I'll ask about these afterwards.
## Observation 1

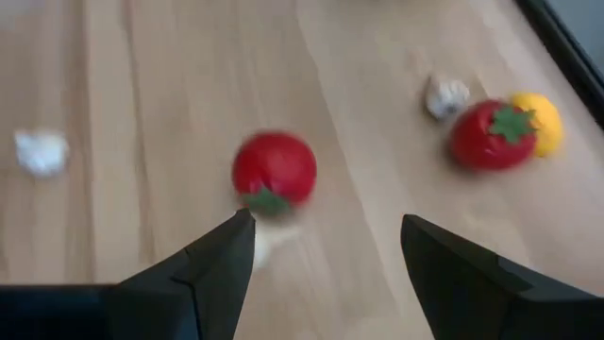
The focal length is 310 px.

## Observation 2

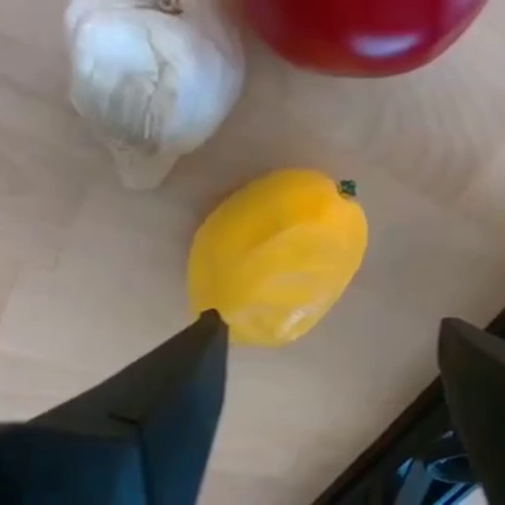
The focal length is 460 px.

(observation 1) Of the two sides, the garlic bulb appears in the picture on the left.
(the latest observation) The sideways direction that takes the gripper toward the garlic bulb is left.
